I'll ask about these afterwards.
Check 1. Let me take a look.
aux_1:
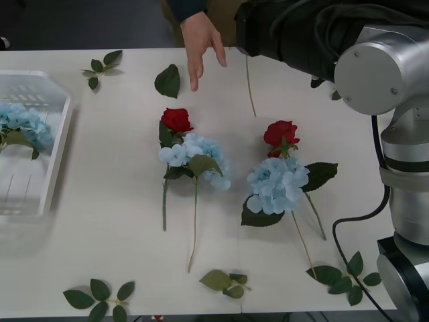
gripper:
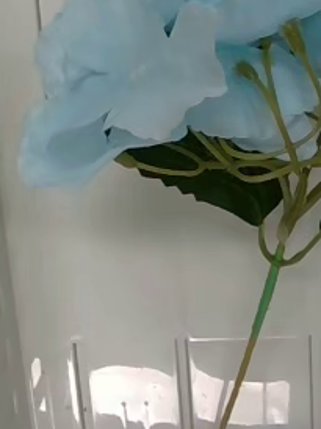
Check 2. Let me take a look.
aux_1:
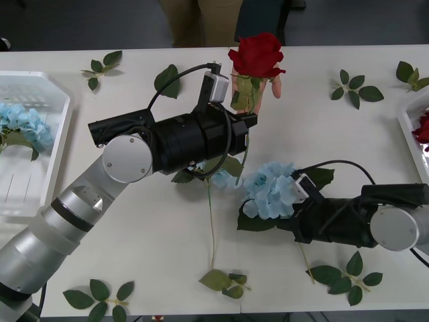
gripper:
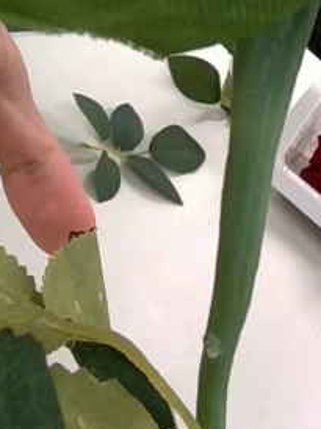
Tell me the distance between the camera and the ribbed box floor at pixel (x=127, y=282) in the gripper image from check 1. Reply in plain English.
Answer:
Maybe 28.1 cm.
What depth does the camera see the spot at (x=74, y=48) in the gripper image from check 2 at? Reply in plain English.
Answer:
Around 59.7 cm.
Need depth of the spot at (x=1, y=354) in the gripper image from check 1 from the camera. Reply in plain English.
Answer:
It's 28.1 cm away.
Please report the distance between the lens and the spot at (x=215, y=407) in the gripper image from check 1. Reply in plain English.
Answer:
The depth is 29.1 cm.
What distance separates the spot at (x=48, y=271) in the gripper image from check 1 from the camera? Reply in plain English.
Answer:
It's 28.3 cm away.
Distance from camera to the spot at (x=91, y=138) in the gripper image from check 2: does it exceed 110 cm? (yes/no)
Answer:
no
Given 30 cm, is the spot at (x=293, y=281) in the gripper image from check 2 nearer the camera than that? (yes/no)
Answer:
no
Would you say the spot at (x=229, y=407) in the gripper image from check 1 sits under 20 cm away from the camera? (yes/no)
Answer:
no
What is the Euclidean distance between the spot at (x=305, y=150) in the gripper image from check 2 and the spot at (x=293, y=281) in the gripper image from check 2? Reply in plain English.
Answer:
About 18.5 cm.
